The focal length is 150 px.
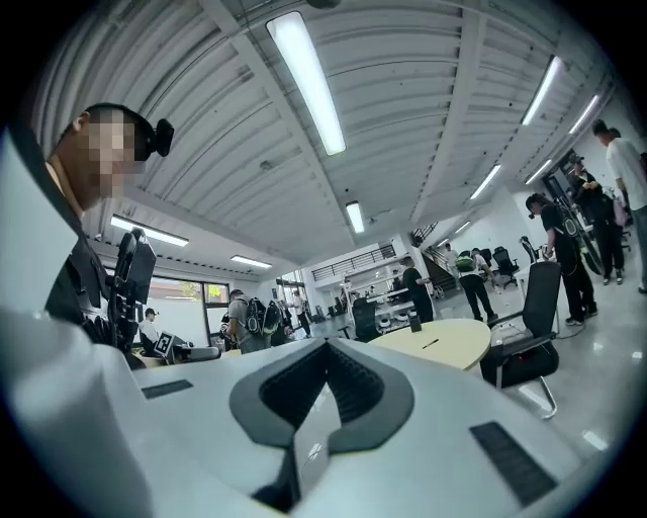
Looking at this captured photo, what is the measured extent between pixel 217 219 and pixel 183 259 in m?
1.910

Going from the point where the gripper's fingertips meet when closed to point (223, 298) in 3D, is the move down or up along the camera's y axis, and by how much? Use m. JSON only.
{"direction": "down", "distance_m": 1.079}

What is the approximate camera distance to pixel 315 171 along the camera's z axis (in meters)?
1.667

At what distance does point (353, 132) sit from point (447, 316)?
4.001 meters

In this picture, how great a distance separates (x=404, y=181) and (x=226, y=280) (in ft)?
17.835

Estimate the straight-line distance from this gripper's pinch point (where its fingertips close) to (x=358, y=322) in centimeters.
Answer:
280.5

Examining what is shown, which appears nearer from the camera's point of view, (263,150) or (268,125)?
(268,125)

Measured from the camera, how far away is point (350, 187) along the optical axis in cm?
237.4

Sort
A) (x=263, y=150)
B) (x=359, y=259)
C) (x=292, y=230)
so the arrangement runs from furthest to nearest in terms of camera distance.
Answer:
(x=359, y=259), (x=292, y=230), (x=263, y=150)

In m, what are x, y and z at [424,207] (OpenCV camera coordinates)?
(2.428, -1.360, 3.257)

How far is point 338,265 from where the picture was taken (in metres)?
5.685

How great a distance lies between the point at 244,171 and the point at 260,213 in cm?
90.3

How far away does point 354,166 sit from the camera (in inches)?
76.68

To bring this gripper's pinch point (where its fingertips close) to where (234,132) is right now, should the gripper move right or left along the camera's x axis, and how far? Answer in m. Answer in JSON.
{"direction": "left", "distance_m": 0.887}

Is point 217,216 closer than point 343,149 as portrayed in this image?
No

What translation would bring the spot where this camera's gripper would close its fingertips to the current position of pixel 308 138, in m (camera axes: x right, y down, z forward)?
(-0.163, -1.317, 1.177)

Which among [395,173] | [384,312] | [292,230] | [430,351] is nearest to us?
[430,351]

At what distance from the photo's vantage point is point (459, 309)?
3.211m

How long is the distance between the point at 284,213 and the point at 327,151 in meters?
1.552

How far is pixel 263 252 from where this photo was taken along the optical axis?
11.195ft

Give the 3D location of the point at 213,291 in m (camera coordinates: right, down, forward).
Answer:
(-3.375, 0.872, 3.959)

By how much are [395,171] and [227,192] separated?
8.494 ft

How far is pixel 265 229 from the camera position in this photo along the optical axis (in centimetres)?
288.1

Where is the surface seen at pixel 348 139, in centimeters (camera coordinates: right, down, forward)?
(26.8, -146.9, 150.4)

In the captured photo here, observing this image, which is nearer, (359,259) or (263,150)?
(263,150)

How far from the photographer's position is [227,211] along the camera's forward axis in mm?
2103

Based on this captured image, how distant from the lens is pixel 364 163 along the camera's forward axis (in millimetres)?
1923
